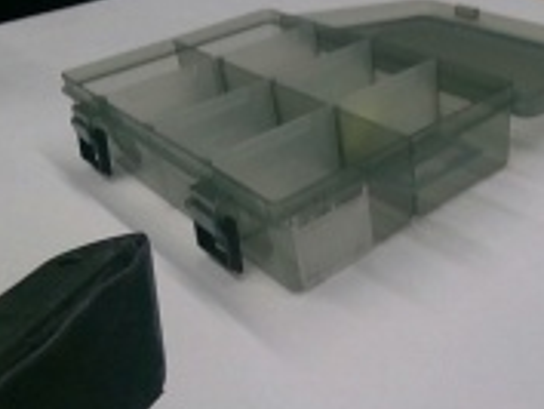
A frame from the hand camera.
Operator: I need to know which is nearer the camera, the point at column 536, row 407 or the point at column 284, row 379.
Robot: the point at column 536, row 407
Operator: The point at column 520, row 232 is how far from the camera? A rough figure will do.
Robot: 10 inches
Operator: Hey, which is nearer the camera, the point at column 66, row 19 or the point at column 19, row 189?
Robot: the point at column 19, row 189
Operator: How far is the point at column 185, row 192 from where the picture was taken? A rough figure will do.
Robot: 12 inches
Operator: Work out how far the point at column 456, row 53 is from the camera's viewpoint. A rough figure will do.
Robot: 16 inches
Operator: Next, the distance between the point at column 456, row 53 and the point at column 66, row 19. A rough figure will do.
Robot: 14 inches
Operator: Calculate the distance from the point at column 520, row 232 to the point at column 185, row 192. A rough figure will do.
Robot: 6 inches
